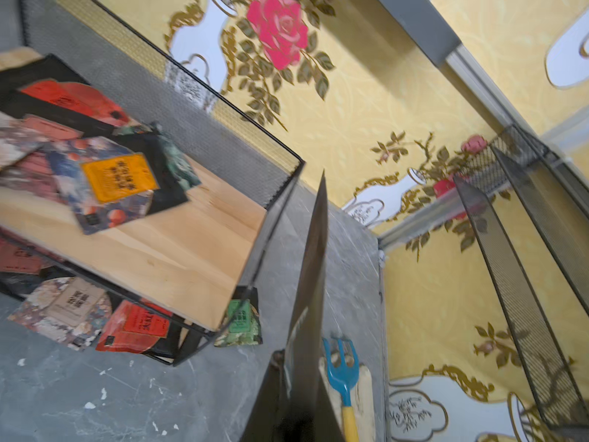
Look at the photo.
Say which is nearer to the lens: the tea bag at (241, 318) or the shelf at (175, 260). The shelf, it seems.
Please compare the spot at pixel (455, 127) and the spot at pixel (498, 411) and say which is nearer to the camera. The spot at pixel (498, 411) is closer to the camera.
Quick one: depth of the spot at pixel (398, 252)? I need it in centimetres. About 76.6 cm.
